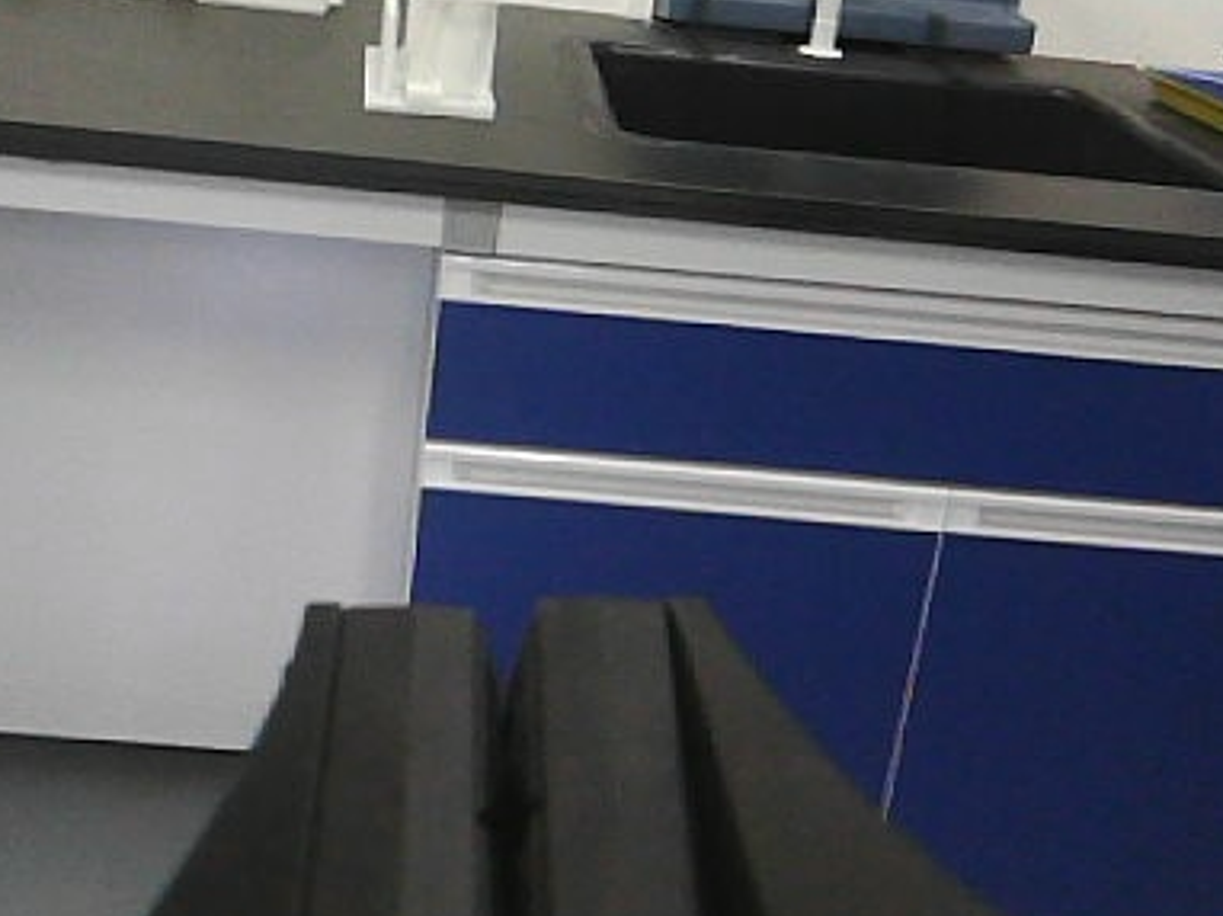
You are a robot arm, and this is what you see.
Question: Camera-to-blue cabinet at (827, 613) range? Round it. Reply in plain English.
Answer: The estimated depth of the blue cabinet at (827, 613) from the camera is 119 cm.

